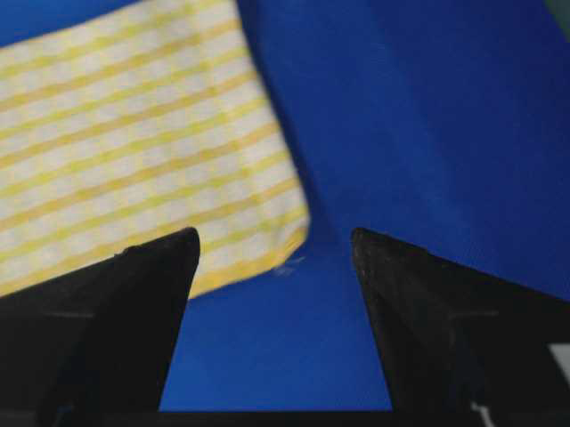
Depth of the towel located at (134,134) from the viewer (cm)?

Approximately 26.1 cm.

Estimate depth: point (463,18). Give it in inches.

11.0 in or so.

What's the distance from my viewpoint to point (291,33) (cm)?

I'd estimate 27.8 cm.

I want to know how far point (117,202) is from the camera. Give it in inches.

Approximately 9.9 in.

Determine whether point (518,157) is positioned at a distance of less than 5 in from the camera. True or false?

False

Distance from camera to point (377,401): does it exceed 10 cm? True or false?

True

